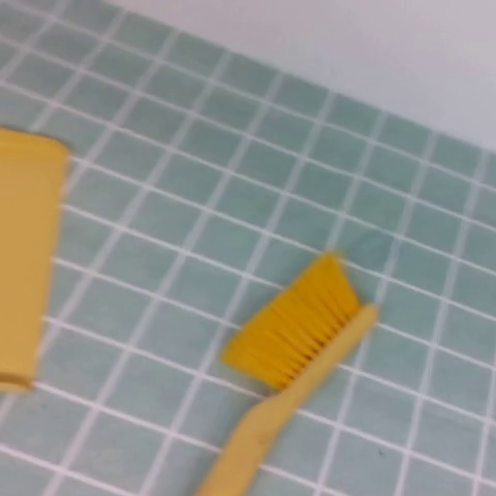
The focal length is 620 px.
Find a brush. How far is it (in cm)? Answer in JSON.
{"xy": [302, 335], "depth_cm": 40.0}
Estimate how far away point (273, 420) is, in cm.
36.8
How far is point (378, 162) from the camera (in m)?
0.505
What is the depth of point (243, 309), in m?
0.419
